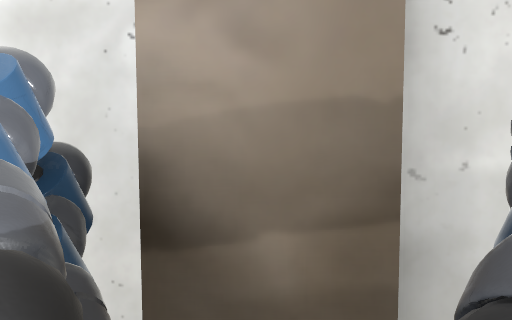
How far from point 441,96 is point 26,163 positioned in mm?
211

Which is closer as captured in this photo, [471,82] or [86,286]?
[86,286]

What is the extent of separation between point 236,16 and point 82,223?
6.8cm

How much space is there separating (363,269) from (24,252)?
0.08 m

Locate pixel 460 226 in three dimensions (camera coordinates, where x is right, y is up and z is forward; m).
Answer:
(0.115, -0.037, 0.234)

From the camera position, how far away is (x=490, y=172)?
230mm

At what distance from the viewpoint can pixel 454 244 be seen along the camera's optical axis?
0.771 feet

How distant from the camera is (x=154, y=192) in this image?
0.11m

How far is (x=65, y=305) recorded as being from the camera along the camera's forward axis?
0.05 m

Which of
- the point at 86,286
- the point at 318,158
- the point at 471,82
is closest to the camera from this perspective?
the point at 86,286

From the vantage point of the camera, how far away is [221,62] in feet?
0.36

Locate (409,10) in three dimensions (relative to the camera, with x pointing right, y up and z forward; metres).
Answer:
(0.084, 0.082, 0.228)

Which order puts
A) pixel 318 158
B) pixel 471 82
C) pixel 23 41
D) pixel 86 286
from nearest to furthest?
pixel 86 286, pixel 318 158, pixel 471 82, pixel 23 41

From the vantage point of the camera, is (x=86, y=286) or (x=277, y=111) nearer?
(x=86, y=286)

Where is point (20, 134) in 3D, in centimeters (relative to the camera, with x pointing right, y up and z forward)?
(-4.8, 0.5, 8.4)

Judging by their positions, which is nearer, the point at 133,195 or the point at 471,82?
the point at 471,82

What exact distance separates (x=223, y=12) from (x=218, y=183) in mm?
45

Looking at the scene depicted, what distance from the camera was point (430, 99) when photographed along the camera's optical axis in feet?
0.76

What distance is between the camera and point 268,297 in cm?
11.3

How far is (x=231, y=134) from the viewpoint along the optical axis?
11.1 cm

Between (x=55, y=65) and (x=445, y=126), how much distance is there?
229mm

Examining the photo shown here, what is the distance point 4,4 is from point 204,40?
20.4 cm

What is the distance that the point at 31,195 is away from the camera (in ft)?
0.22
